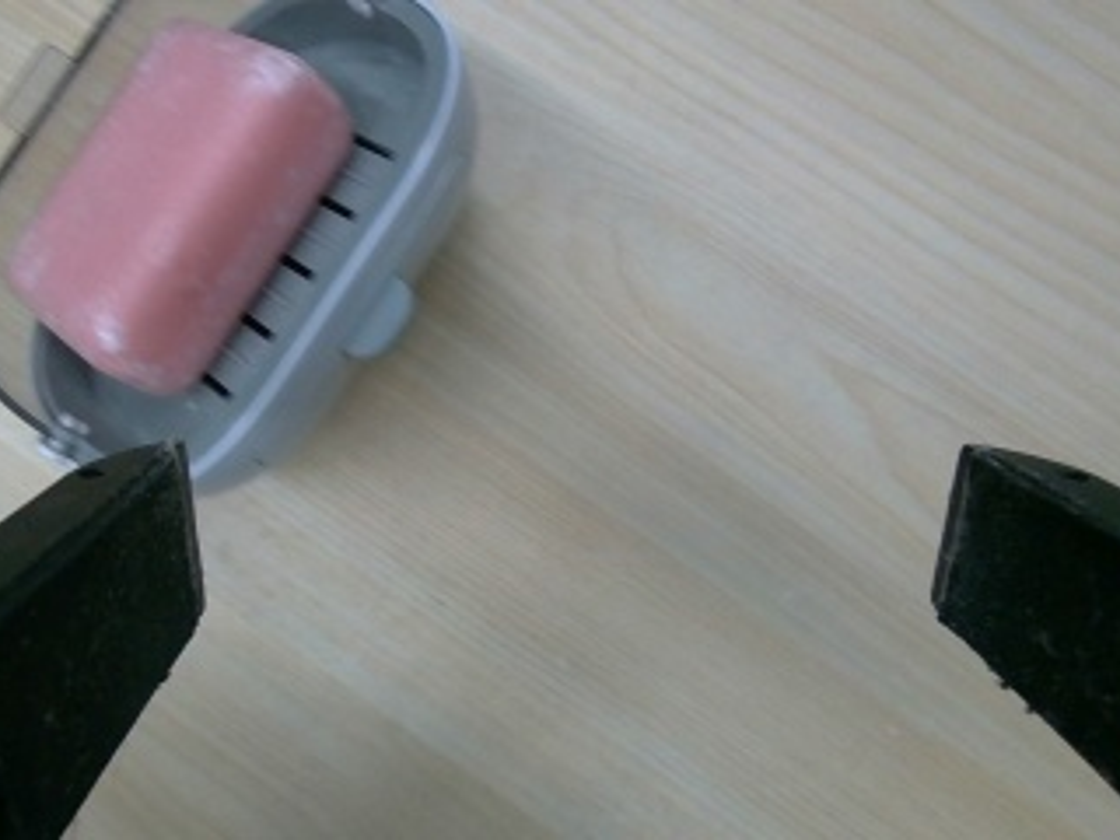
camera depth of the soap dish @ (327,316) (metres): 0.164
object length the pink soap bar @ (173,215) (metres): 0.078
the pink soap bar @ (173,215) width estimate (metres): 0.049
depth to the pink soap bar @ (173,215) (metres): 0.161
